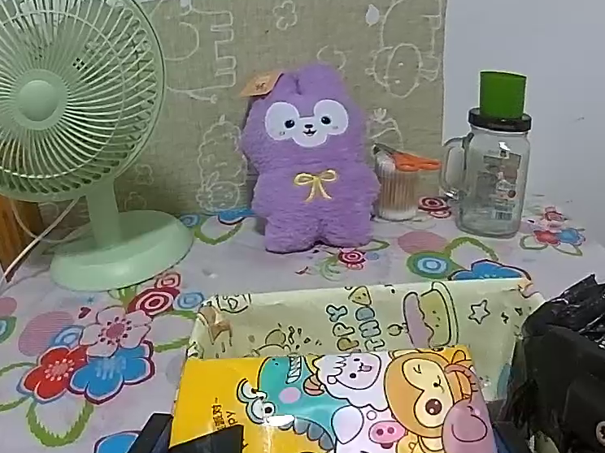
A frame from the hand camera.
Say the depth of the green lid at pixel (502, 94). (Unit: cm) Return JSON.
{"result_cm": 47.7}
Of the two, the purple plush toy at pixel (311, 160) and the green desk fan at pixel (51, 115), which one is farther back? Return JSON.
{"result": "purple plush toy"}
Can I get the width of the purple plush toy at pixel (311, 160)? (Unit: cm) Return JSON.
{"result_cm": 13.6}
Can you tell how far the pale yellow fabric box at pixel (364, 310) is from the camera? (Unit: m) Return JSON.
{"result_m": 0.280}
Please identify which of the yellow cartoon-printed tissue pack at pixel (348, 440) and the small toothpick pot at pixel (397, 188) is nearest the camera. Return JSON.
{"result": "yellow cartoon-printed tissue pack"}
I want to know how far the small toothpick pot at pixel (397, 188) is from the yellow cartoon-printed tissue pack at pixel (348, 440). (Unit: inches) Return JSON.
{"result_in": 19.7}
